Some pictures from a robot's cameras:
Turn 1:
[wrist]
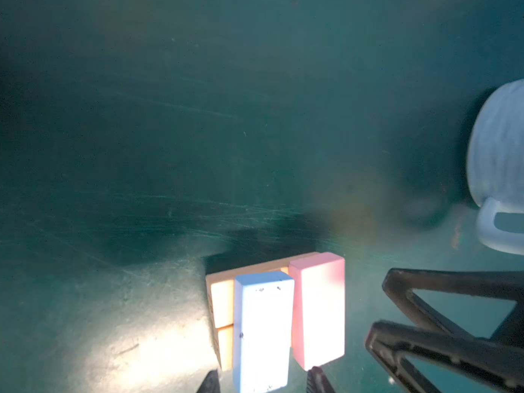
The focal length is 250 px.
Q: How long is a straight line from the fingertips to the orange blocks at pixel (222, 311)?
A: 4.7 cm
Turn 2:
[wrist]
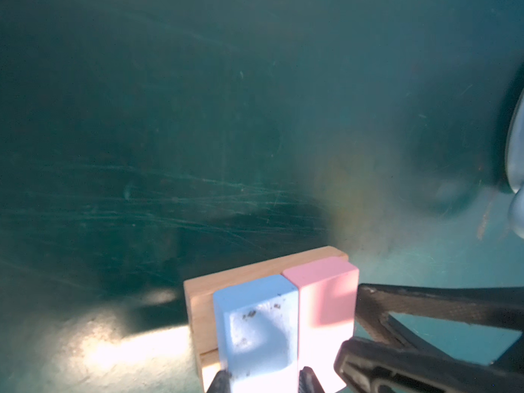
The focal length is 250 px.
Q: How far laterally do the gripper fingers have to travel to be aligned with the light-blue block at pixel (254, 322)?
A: 0.2 cm left
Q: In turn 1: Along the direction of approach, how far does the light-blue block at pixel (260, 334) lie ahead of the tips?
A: 3.3 cm
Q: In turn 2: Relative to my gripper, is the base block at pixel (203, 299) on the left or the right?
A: left
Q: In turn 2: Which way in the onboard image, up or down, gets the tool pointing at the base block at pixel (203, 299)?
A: up
